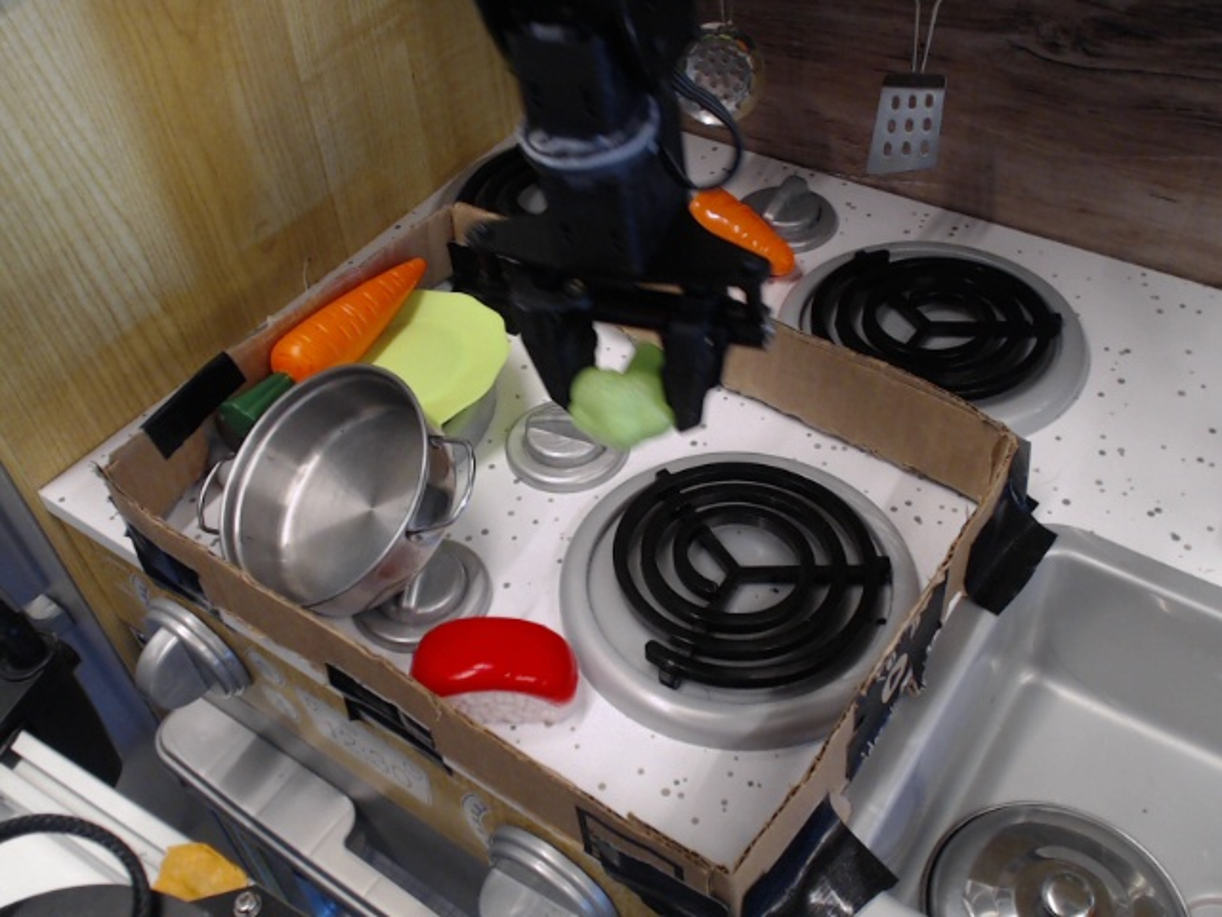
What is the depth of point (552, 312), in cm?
37.9
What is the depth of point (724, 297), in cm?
36.6
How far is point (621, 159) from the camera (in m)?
0.32
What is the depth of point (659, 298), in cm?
37.1
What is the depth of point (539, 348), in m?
0.39
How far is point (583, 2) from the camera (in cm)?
30.6
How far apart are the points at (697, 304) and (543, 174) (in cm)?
6.5
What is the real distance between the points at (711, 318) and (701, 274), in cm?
1.6
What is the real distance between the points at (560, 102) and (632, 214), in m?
0.04
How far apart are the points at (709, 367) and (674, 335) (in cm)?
1.7
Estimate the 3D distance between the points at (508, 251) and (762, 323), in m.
0.08
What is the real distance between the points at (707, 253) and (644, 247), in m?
0.02
